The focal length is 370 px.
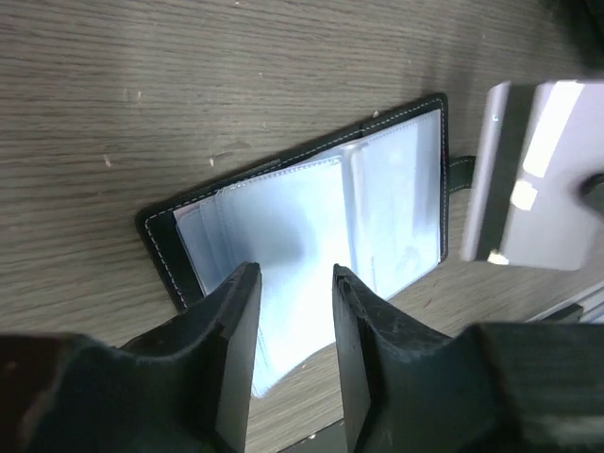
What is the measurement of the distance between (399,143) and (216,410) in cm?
14.3

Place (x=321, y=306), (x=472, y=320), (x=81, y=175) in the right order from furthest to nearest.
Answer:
1. (x=472, y=320)
2. (x=321, y=306)
3. (x=81, y=175)

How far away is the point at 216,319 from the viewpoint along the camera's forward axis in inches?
3.44

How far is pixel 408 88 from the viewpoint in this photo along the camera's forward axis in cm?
17.6

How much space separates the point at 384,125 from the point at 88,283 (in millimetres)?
137

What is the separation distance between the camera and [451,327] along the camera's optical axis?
0.925 feet

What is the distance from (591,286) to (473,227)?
1.264 ft

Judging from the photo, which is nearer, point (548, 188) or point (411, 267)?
point (548, 188)

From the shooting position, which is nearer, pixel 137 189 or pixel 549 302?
pixel 137 189

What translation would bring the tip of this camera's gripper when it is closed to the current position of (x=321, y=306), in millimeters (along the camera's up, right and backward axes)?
(-21, 13, -38)

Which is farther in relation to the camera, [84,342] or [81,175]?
[81,175]

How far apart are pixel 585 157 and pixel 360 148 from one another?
9.3cm

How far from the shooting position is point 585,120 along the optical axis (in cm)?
14.7

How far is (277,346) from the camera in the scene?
0.587 ft

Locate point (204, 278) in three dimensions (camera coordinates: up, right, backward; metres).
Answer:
(-0.020, -0.039, -0.147)

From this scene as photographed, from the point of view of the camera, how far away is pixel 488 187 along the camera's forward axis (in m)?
0.17

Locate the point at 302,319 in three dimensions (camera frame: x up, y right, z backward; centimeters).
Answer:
(-4.5, 0.0, -18.3)

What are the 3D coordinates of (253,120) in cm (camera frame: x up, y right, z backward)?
(4.1, -1.9, -13.9)

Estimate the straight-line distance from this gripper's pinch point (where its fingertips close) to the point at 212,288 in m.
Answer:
0.03

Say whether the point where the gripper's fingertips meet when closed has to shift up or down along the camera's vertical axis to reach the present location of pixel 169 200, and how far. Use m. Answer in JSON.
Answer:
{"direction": "up", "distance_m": 0.028}

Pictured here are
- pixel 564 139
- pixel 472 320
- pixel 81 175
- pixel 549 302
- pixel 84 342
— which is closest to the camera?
pixel 84 342

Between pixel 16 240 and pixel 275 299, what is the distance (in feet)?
0.32

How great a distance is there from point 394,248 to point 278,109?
0.10m

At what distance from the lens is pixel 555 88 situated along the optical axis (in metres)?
0.14

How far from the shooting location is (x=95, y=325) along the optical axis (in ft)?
0.43

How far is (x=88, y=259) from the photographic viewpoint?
0.404 ft

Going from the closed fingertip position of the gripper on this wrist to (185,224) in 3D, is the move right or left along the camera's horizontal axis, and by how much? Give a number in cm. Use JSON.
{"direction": "left", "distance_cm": 4.0}
